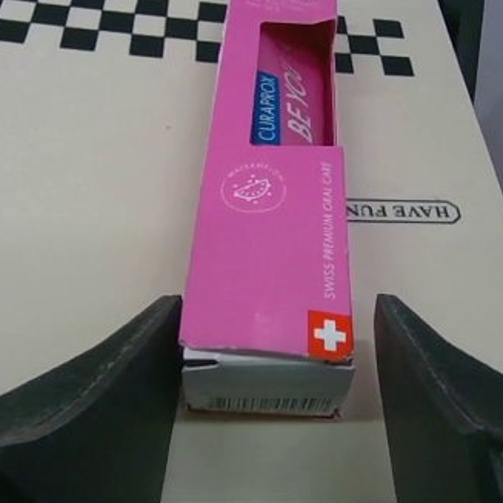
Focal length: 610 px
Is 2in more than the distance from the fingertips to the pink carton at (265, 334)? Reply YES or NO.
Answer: YES
